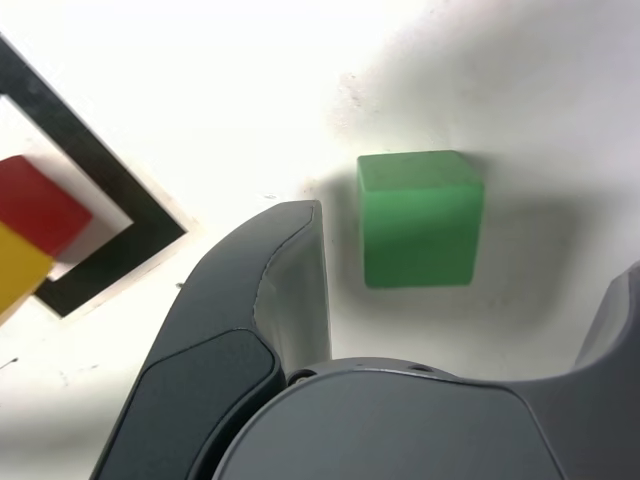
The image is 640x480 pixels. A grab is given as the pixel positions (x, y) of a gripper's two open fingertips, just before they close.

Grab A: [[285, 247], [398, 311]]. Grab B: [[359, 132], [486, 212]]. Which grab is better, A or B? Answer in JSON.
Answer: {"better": "B", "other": "misses"}

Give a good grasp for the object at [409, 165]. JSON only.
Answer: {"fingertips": [[333, 209], [486, 202]]}

